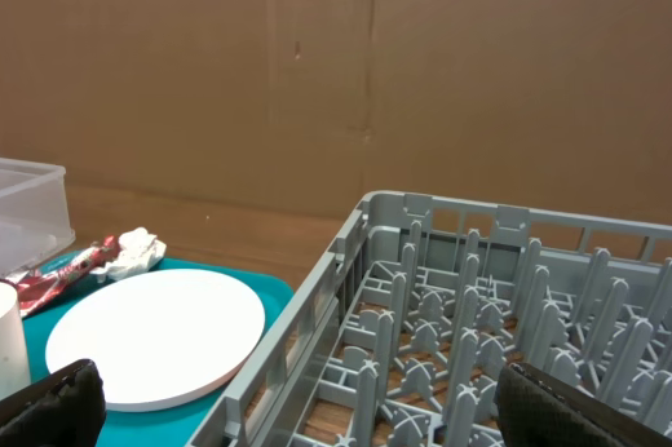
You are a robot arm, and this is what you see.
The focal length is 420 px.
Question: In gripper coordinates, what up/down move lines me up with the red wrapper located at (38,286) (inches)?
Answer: down by 6.3in

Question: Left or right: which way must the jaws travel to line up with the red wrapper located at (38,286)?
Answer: left

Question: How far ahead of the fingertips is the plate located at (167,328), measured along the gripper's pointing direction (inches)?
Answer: about 10.1in

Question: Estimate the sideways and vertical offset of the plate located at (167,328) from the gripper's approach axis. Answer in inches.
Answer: left by 5.1in / down by 7.2in

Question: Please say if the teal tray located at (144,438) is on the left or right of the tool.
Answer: left

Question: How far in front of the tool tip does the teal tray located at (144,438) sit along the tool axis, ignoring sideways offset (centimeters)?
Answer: about 13.6cm

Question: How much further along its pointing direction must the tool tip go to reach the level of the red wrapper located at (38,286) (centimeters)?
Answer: about 29.6cm

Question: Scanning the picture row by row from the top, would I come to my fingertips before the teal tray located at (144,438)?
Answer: yes

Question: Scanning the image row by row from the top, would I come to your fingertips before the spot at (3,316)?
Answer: no

